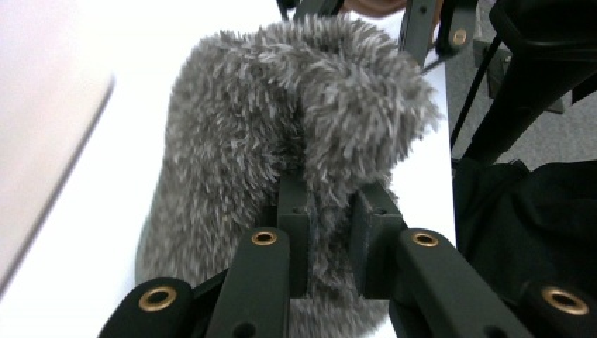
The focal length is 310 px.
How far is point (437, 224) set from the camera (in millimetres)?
237

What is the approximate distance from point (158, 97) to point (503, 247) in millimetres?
349

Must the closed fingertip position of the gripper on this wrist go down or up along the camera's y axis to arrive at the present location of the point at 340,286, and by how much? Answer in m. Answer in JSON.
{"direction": "down", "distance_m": 0.029}

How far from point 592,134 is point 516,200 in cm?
127.9

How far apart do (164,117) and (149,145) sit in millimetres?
28

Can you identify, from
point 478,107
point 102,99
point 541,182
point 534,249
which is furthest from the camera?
point 478,107

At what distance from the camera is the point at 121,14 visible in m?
0.308

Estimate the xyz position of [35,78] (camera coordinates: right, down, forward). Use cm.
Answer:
(-16.1, -5.6, 18.6)

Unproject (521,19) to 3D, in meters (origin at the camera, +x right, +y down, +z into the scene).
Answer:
(0.234, -0.157, 0.317)

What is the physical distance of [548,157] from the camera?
3.693 ft

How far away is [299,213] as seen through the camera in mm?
77

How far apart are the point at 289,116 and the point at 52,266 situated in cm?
20.9

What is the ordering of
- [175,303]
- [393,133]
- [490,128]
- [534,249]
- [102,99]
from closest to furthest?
[175,303]
[393,133]
[102,99]
[534,249]
[490,128]

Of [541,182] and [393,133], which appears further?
[541,182]

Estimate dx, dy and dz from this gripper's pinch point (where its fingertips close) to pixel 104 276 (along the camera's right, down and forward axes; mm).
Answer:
(-138, 64, 87)

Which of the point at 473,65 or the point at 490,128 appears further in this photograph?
the point at 473,65

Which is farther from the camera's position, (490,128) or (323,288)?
(490,128)

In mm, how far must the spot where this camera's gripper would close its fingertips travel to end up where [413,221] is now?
150

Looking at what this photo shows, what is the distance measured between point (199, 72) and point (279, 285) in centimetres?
7.4

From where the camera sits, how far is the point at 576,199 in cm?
29.4

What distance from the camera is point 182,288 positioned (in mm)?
61

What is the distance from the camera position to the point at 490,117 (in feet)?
1.564

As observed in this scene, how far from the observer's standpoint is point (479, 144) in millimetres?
523

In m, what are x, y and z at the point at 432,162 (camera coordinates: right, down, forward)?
(0.115, -0.006, 0.262)

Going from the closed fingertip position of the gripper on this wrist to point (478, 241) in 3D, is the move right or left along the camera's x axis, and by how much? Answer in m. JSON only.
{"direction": "right", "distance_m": 0.171}

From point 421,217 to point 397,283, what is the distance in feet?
0.584

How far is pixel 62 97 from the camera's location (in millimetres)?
210
